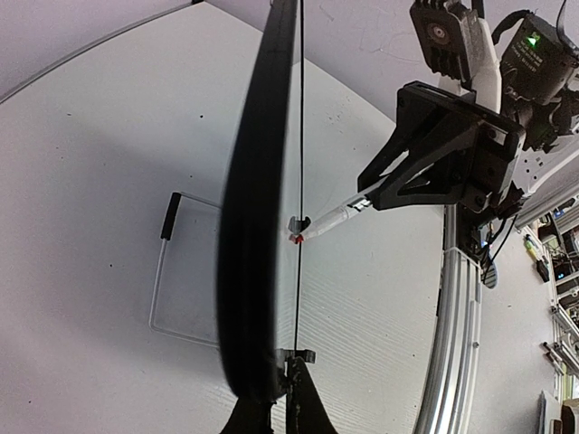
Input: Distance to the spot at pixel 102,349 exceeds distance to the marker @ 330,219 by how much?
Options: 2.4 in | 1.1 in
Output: 2.4 in
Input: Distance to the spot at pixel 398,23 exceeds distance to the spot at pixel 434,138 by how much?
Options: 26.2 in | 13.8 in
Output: 13.8 in
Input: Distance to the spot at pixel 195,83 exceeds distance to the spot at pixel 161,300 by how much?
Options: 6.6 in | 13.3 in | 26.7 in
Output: 6.6 in
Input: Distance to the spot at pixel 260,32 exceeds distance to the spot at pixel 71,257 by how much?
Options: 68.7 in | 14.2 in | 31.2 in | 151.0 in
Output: 14.2 in
